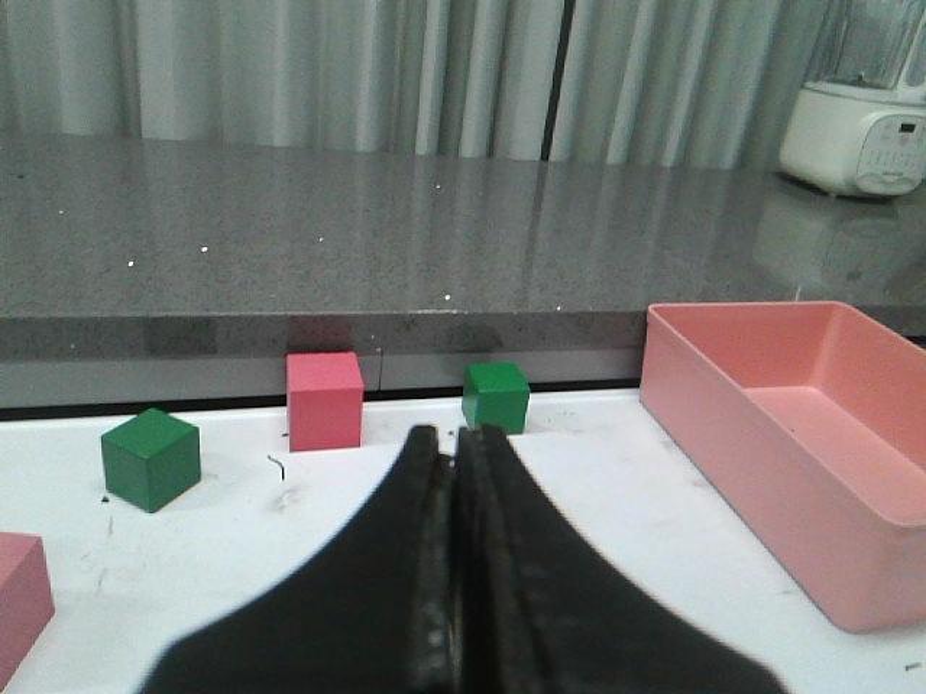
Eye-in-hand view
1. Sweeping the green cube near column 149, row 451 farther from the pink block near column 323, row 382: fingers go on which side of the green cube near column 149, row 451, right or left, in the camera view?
right
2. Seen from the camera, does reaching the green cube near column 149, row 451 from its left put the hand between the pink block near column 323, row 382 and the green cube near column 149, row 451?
no
